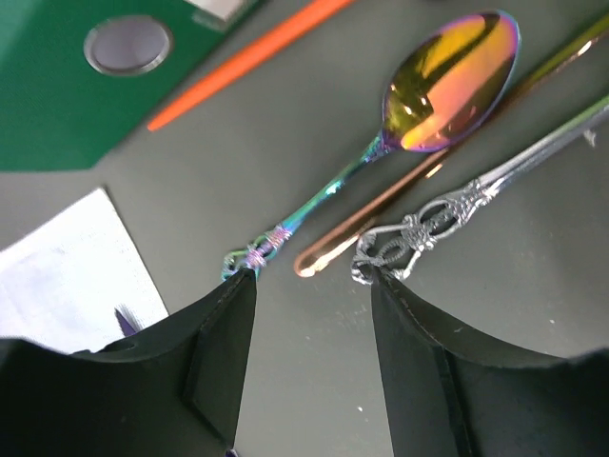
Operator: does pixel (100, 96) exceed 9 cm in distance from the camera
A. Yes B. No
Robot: A
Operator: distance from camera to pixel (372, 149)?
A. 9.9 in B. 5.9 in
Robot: B
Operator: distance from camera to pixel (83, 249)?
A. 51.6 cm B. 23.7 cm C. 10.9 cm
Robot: B
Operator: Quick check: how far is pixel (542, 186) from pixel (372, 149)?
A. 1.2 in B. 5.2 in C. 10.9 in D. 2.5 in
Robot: D
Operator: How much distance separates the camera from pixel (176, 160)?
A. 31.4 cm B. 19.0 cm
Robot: B
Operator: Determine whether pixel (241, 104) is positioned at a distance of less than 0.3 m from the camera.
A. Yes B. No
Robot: A
